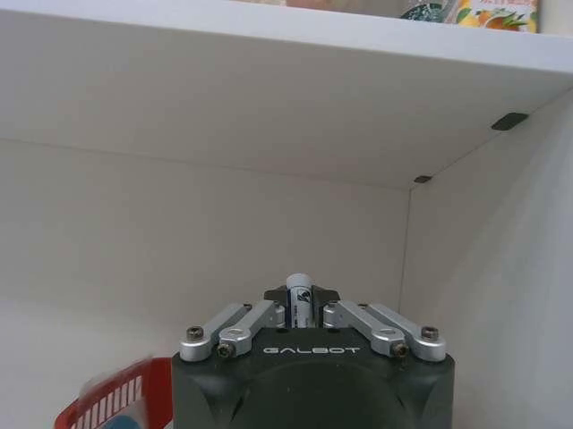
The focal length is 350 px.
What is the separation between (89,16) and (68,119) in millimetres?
172

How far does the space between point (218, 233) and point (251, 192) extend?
58 mm

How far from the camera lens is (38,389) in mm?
368

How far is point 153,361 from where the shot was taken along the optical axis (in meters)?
0.34

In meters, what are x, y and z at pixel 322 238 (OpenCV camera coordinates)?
(0.045, 0.023, 0.382)

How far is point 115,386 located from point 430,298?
0.27 meters

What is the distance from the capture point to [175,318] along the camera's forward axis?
375 millimetres

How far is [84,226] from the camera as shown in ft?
1.28

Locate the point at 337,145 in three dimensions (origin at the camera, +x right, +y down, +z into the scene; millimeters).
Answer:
(44, -57, 277)

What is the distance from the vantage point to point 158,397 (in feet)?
1.10

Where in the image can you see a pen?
(298,293)

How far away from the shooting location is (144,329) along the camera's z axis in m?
0.37

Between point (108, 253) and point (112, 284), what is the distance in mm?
35

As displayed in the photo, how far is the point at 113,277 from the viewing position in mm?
383

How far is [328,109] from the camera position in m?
0.22

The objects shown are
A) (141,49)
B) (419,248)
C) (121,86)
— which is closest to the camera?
(141,49)

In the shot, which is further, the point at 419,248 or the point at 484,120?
the point at 419,248

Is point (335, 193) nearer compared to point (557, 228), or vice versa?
point (557, 228)
